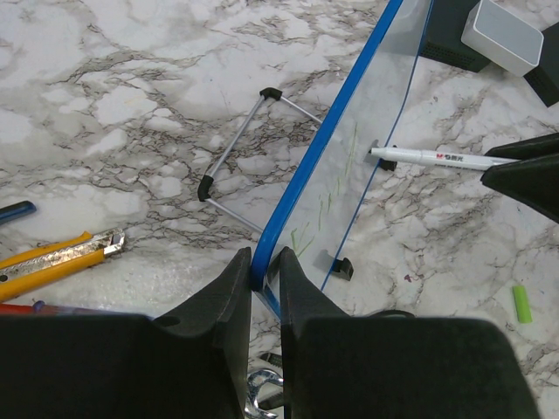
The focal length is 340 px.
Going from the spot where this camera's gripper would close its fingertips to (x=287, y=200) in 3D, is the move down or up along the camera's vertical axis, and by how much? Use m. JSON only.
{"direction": "up", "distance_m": 0.024}

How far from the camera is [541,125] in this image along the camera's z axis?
19.12 inches

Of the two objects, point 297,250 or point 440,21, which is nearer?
point 297,250

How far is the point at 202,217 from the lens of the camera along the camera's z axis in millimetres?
331

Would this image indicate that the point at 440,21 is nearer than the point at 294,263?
No

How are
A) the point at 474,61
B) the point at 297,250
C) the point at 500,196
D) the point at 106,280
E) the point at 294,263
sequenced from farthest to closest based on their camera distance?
the point at 474,61 > the point at 500,196 > the point at 106,280 > the point at 297,250 > the point at 294,263

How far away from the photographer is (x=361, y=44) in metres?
0.441

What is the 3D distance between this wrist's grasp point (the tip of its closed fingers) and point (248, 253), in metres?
0.011

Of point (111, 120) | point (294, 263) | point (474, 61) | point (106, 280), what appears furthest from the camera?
point (474, 61)

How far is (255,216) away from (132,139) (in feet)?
0.468

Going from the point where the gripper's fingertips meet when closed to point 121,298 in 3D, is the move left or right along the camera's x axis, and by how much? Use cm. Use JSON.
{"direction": "left", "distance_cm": 13.2}

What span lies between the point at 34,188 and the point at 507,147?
0.368 m

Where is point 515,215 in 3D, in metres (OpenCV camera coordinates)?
(0.296, 0.002, 0.429)

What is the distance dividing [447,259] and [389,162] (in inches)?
5.07

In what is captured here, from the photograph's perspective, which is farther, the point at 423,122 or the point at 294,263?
the point at 423,122

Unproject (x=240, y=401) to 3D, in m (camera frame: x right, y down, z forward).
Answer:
(-0.012, 0.055, 0.099)

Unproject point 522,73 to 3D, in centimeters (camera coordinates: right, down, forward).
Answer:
(32.4, -18.9, 45.6)

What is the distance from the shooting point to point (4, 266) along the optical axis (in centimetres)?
27.0

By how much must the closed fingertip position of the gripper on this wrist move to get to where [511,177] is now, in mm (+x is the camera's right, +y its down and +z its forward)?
(137, -39, 44)

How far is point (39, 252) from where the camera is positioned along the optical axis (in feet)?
0.923

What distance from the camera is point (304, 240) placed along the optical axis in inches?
6.93

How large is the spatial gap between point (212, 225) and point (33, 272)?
0.150m

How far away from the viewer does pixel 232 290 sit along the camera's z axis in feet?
0.322

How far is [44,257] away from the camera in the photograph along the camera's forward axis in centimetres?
27.9

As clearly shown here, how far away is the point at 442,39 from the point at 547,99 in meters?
0.193

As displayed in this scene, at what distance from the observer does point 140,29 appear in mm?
369

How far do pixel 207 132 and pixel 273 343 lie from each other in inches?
8.67
